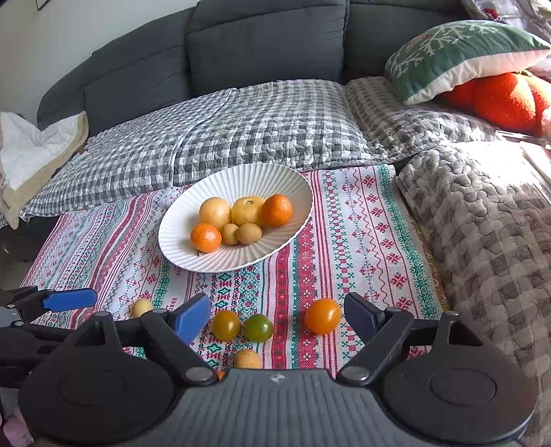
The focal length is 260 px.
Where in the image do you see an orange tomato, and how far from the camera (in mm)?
[322, 316], 223 mm

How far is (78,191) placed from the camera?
544 millimetres

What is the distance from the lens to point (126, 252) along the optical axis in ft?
1.239

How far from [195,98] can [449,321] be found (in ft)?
3.206

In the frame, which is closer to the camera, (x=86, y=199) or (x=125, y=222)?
(x=125, y=222)

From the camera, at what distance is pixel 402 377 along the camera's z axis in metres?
0.047

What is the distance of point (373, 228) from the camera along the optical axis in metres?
0.315

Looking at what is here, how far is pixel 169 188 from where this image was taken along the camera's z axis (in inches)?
18.65

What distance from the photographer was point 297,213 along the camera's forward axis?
321mm

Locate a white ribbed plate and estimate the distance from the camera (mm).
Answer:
(297,193), 350 mm

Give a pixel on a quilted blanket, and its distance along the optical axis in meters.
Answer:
(492, 225), 0.203 meters

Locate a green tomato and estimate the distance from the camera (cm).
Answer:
[258,328], 23.1 cm

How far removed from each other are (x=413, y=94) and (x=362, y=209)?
10.12 inches

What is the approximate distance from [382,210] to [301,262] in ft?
0.447

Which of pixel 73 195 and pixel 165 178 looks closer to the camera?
pixel 165 178

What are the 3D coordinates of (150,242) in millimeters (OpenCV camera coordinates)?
(-194, 28, 377)

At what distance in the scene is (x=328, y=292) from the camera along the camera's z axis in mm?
265

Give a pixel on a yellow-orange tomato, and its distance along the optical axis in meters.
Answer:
[226,325], 0.239 meters

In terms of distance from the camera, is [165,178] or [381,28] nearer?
[165,178]

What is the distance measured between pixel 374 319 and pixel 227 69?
931 mm

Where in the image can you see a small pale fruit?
[142, 307]

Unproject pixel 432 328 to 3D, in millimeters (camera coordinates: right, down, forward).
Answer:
(56, 37, 77)

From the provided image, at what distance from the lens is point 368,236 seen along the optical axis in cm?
30.6
